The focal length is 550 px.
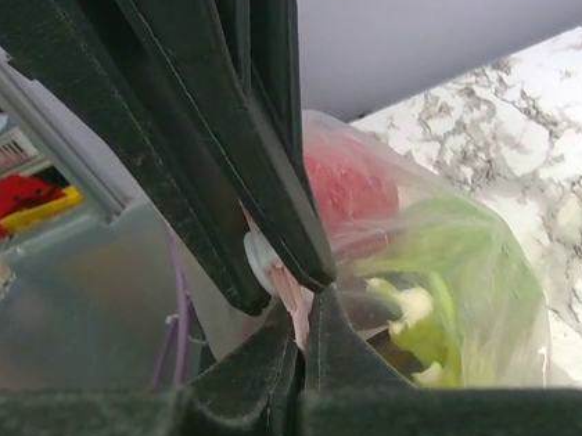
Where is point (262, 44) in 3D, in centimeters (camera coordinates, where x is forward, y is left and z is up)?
(13.1, 0.7, 4.1)

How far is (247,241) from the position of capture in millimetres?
106

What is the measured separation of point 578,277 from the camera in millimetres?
389

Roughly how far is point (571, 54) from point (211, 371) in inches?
24.88

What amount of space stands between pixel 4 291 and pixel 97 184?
19.4cm

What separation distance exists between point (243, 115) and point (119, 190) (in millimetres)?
758

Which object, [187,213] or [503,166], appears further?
[503,166]

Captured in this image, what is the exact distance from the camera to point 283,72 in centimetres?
12.8

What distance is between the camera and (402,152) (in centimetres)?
60.0

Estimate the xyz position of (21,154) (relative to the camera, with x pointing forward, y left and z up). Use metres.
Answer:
(2.176, 1.035, 0.245)

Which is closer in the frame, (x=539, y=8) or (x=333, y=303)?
(x=333, y=303)

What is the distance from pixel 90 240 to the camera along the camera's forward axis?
78.1cm

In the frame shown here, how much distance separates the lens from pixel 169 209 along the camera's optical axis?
0.328 ft

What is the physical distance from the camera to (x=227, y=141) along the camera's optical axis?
0.09 m

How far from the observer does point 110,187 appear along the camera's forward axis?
0.80 metres

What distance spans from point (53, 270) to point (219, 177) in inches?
29.01

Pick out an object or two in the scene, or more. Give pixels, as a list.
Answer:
- green cabbage (449,255)
- red tomato (345,186)
